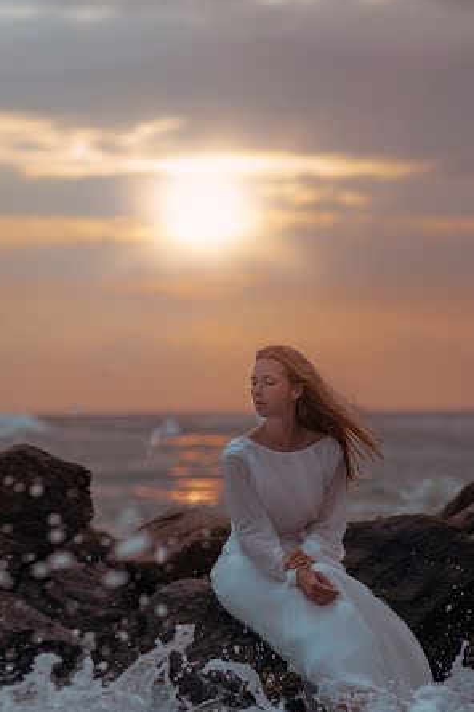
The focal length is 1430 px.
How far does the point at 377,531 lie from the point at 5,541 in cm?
250

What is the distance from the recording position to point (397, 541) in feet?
31.0

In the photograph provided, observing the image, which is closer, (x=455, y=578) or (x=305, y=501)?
(x=305, y=501)

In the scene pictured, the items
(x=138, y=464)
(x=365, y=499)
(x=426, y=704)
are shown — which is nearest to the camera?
(x=426, y=704)

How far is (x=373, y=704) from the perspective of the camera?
686 cm

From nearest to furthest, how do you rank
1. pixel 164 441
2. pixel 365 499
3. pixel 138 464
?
pixel 365 499
pixel 138 464
pixel 164 441

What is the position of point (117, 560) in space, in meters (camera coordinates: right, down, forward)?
(-0.87, 1.49, 10.45)

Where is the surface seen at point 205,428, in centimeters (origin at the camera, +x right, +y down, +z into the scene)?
(-153, 358, 7031)

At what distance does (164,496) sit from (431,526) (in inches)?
803

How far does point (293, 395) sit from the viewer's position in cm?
783

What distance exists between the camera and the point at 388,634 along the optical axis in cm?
737

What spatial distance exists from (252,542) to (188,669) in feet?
2.57

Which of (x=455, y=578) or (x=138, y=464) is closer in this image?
(x=455, y=578)

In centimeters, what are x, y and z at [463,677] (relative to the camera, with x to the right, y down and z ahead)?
(124, 175, 779)

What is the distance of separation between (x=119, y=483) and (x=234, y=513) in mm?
24866

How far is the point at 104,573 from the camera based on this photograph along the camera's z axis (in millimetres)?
10280

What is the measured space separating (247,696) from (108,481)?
990 inches

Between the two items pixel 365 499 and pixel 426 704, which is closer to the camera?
pixel 426 704

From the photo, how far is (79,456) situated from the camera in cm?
4135

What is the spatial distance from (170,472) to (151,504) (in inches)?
342

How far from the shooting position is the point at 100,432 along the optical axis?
56894mm

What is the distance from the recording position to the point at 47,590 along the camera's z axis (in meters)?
9.76

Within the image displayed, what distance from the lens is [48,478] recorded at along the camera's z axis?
1003 cm
